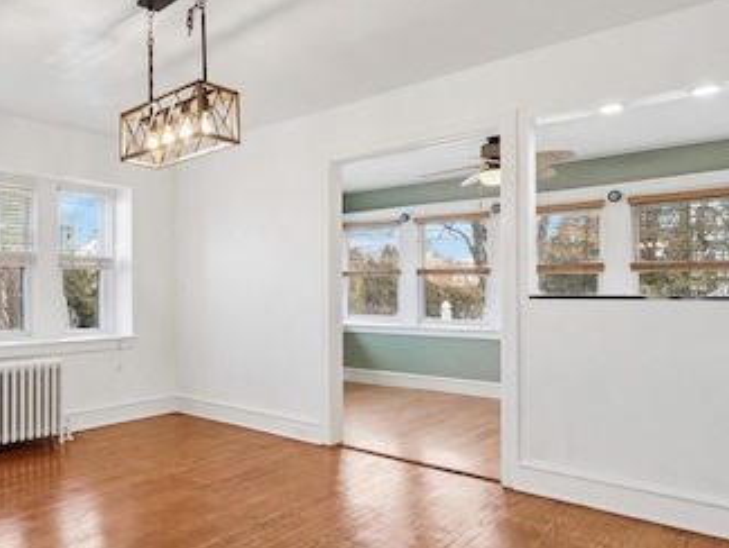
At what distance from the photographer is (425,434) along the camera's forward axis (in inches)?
213

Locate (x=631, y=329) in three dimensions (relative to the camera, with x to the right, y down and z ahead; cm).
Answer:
(144, 32, 375)

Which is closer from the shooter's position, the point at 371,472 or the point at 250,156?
the point at 371,472

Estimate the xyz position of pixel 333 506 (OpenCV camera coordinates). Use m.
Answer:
(-0.22, 1.38, 3.46)

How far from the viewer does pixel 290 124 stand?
16.9ft

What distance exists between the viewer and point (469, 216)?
307 inches

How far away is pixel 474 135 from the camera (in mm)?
4285

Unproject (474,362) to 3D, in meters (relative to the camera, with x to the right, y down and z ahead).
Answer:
(1.23, 1.11, 7.64)

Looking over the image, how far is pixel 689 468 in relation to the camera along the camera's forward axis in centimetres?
357

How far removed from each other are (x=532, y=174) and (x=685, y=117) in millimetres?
2437

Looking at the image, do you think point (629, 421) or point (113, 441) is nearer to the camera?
point (629, 421)

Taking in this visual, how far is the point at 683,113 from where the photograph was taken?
18.5 ft

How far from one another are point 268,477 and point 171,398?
7.65 ft

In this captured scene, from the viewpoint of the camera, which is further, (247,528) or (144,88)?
(144,88)

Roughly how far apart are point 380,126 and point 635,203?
3.52 meters

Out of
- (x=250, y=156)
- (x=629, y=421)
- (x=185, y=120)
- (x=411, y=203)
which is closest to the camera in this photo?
(x=185, y=120)

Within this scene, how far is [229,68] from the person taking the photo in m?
3.83

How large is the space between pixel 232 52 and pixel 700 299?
2986 millimetres

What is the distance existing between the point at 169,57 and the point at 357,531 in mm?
3039

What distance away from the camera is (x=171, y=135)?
278cm

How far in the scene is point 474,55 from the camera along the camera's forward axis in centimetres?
401

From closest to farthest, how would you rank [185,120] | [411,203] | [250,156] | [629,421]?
[185,120] < [629,421] < [250,156] < [411,203]

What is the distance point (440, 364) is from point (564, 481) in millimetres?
4017
